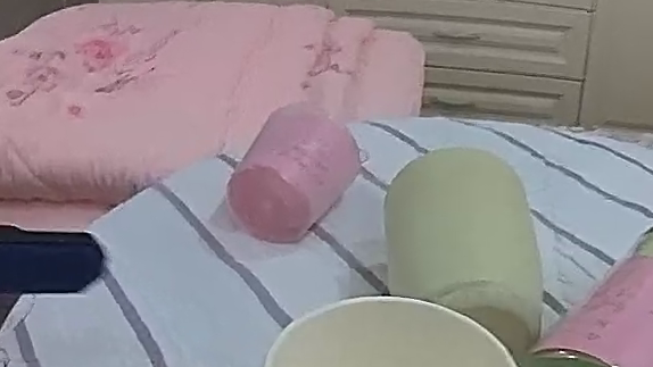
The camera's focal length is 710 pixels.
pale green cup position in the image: (462, 230)
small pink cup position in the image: (291, 173)
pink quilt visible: Yes
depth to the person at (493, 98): Not visible
